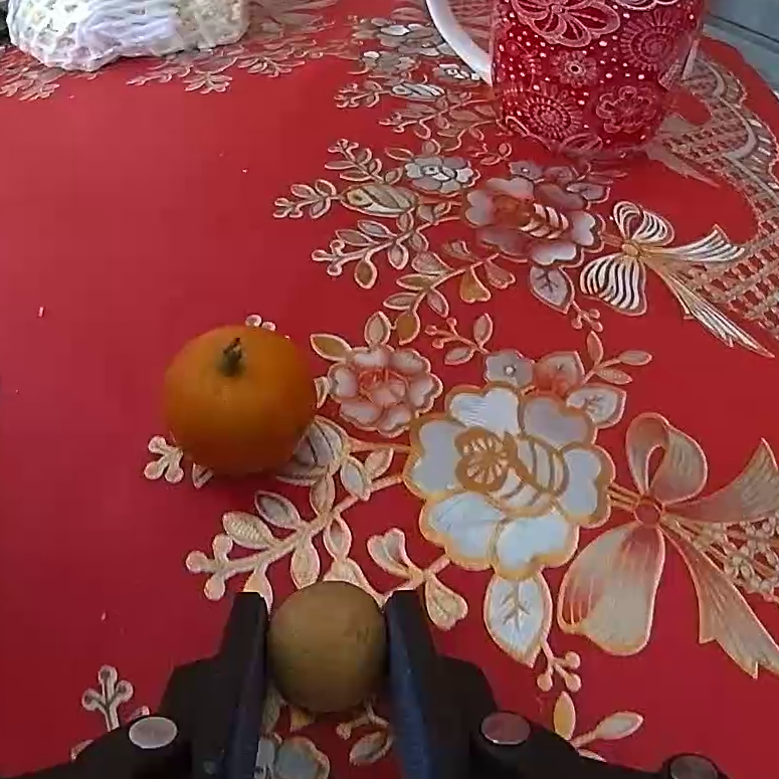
Measured from the camera, the farther of the small orange at (238, 389) and the rough tan fruit at (328, 633) is the small orange.
For the small orange at (238, 389), the width is 3.3 cm.
